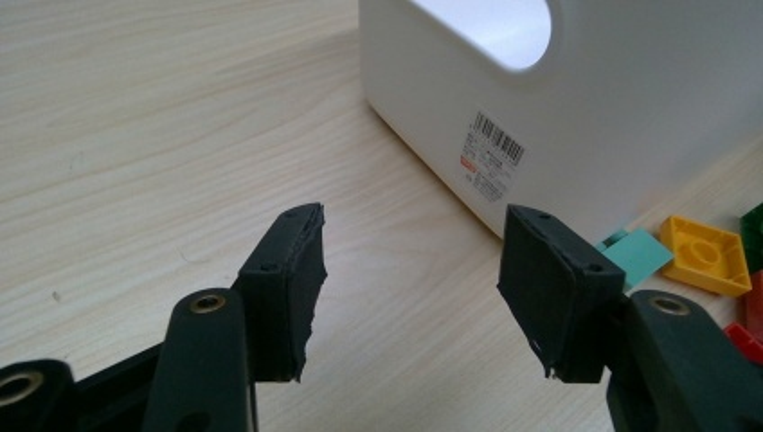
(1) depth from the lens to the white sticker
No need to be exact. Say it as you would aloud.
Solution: Sixteen centimetres
